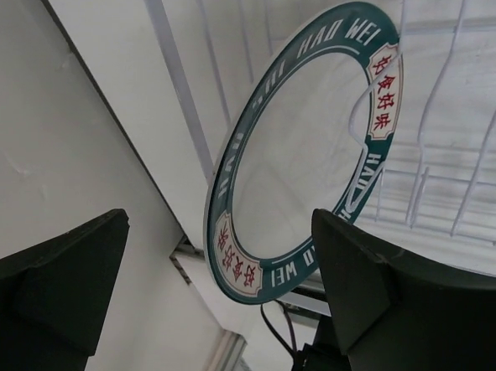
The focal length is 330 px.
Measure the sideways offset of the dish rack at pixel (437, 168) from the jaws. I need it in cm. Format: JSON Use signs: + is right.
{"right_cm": 17.3}
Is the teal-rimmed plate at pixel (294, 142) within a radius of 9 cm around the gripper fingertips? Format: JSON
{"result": true}
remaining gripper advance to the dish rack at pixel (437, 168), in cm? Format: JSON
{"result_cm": 9.0}
